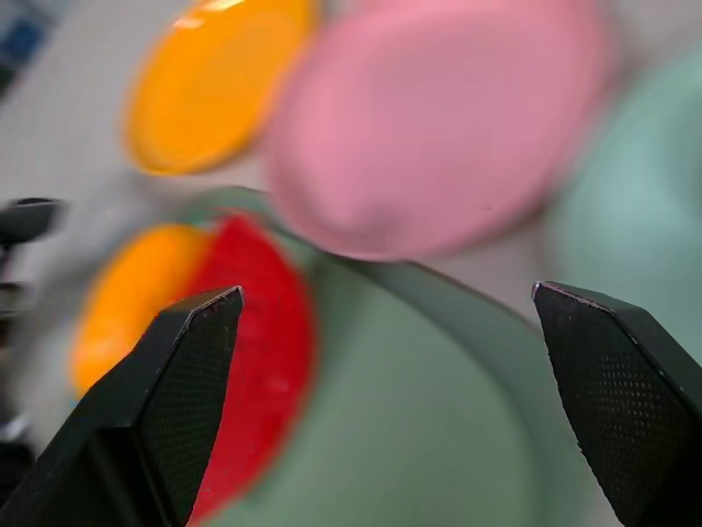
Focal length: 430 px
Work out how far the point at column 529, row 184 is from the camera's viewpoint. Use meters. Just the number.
0.197
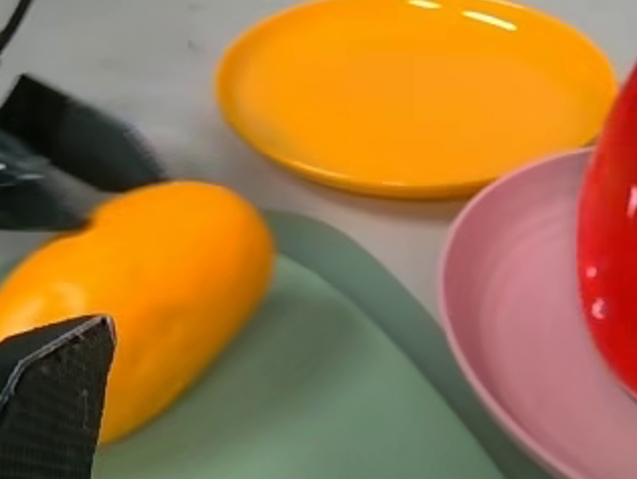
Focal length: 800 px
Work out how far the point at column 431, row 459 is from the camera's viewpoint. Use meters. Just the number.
0.242
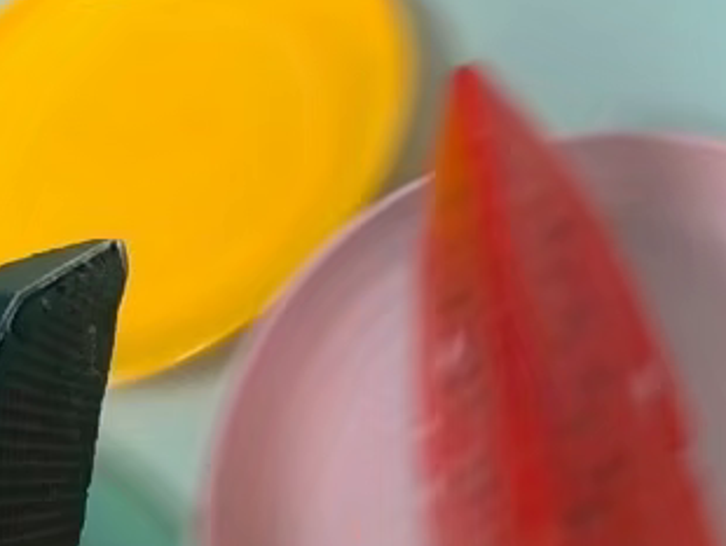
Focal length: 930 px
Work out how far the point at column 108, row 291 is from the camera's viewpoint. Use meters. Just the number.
0.097
